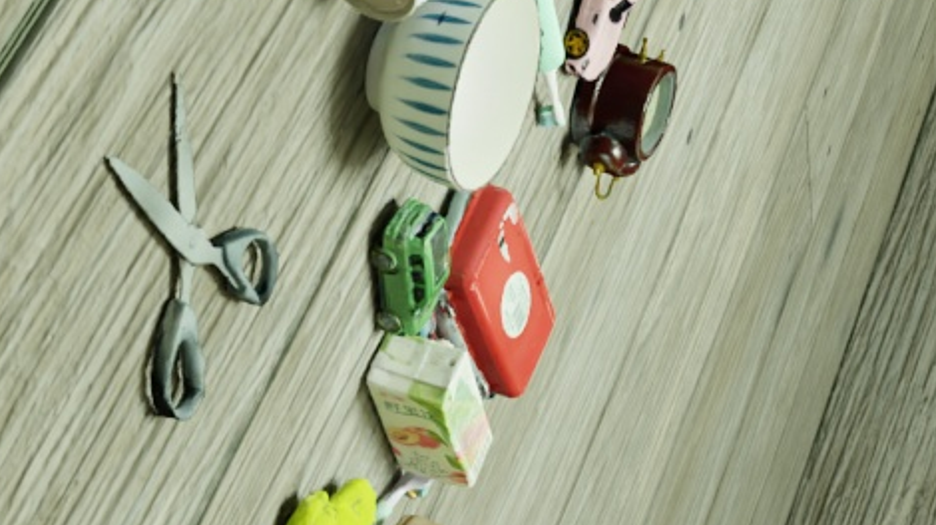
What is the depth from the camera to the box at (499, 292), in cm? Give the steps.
Opposite edges: (466, 201), (526, 386)
Actual size parallel to the image plane ≈ 12.7 cm
Apparent size = √((526 - 466)² + (386 - 201)²) = 194 px
Focal length ≈ 1830 px
Distance = focal length · actual size / apparent size = 1830 · 12.7 / 194 = 119.8 cm
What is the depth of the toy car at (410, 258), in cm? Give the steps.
Opposite edges: (413, 197), (407, 335)
Actual size parallel to the image plane ≈ 8.0 cm
Apparent size = √((413 - 407)² + (335 - 197)²) = 138 px
Distance = focal length · actual size / apparent size = 1830 · 8.0 / 138 = 106.1 cm
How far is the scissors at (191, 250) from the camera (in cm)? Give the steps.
Opposite edges: (173, 76), (186, 418)
Actual size parallel to the image plane ≈ 15.5 cm
Apparent size = √((186 - 173)² + (418 - 76)²) = 342 px
Distance = focal length · actual size / apparent size = 1830 · 15.5 / 342 = 82.9 cm
